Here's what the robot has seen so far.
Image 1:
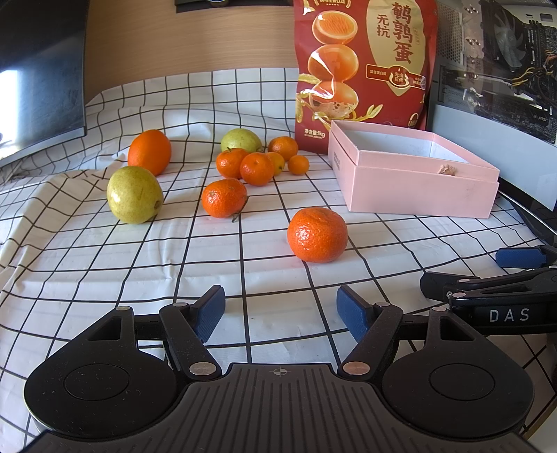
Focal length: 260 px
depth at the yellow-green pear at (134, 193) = 225 millimetres.
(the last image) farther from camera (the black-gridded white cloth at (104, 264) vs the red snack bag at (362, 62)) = The red snack bag.
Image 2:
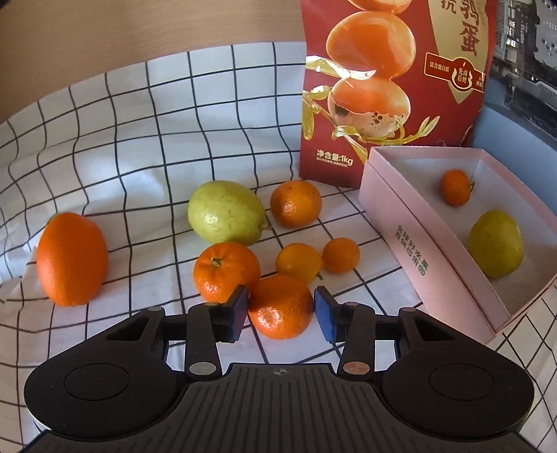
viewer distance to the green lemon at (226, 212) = 201 millimetres.
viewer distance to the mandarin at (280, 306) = 152 millimetres.
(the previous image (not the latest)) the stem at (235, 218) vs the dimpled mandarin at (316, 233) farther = The stem.
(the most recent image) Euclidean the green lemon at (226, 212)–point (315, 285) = 91 millimetres.
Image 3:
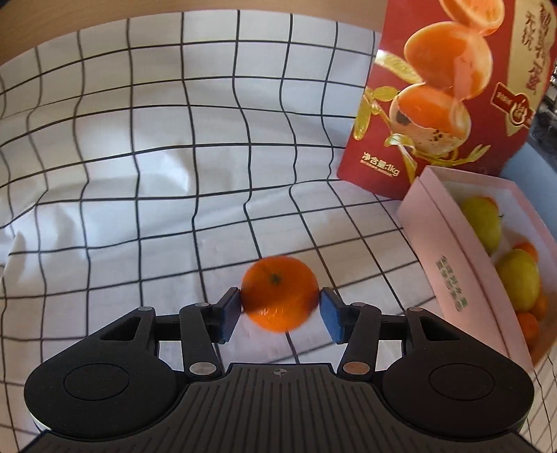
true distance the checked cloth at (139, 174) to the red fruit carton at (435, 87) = 254 millimetres.
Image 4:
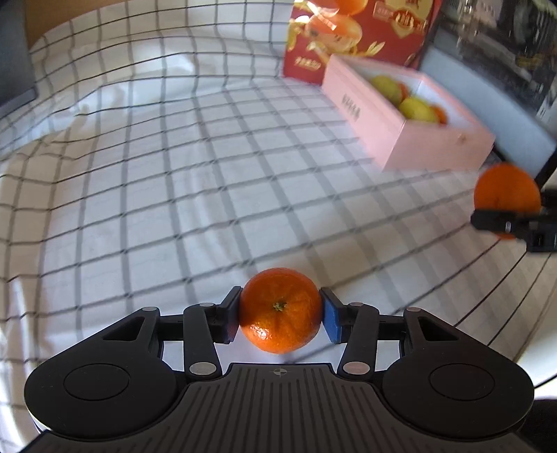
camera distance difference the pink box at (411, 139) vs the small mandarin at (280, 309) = 116 millimetres.
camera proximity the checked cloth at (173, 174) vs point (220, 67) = The checked cloth at (173, 174).
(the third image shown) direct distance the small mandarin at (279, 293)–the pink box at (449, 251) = 150 millimetres.
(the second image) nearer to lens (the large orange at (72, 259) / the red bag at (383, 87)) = The large orange.
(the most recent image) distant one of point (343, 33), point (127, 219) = Point (343, 33).
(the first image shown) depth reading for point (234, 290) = 176 millimetres.
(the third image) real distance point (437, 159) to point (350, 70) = 127 millimetres.
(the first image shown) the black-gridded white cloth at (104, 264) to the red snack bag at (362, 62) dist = 459 millimetres.
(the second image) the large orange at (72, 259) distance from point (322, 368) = 196 millimetres.
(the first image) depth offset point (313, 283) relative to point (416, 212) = -83 millimetres.
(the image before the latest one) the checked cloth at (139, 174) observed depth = 172 millimetres.
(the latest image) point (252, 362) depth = 151 millimetres.
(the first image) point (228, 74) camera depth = 435 millimetres.
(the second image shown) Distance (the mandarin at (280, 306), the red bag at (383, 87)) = 220 millimetres.
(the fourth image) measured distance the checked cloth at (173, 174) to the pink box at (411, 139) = 246 millimetres.
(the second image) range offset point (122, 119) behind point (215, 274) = 66 millimetres.
